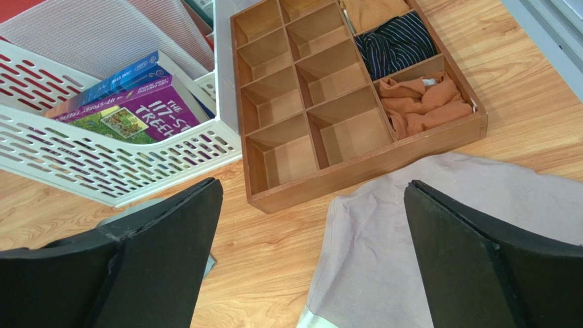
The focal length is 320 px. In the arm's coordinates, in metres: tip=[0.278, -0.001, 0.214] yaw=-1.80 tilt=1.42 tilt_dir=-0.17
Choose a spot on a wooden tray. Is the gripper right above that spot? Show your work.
Wooden tray: pixel (371, 165)
Going straight down, the gripper lands at: (388, 263)
Offset right in the picture ≈ -0.002 m
Offset up in the picture ≈ 0.093 m
Picture right, in the arm's axes = (cos(yaw), sin(yaw)) = (cos(-1.80), sin(-1.80)) = (-0.227, -0.974)
Picture up, in the arm's axes = (-sin(yaw), cos(yaw)) = (0.974, -0.227)
Move = offset right * picture right + offset up * picture up = -0.002 * (-0.227, -0.974) + 0.093 * (0.974, -0.227) = (0.091, -0.019) m
Goal = tip + move = (0.278, -0.001) + (0.091, -0.019) = (0.369, -0.020) m
Distance to move = sqrt(0.091^2 + (-0.019)^2) = 0.093 m
Lined up (within 0.02 m)? 0.093 >= 0.02, so no
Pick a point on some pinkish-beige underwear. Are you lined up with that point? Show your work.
Pinkish-beige underwear: pixel (371, 254)
Going straight down, the gripper lands at: (388, 263)
Offset right in the picture ≈ -0.017 m
Offset up in the picture ≈ 0.009 m
Picture right, in the arm's axes = (cos(yaw), sin(yaw)) = (cos(-1.80), sin(-1.80)) = (-0.227, -0.974)
Picture up, in the arm's axes = (-sin(yaw), cos(yaw)) = (0.974, -0.227)
Move = offset right * picture right + offset up * picture up = -0.017 * (-0.227, -0.974) + 0.009 * (0.974, -0.227) = (0.013, 0.015) m
Goal = tip + move = (0.278, -0.001) + (0.013, 0.015) = (0.291, 0.014) m
Distance to move = sqrt(0.013^2 + 0.015^2) = 0.01985 m
Lined up (within 0.02 m)? 0.01985 < 0.02, so yes
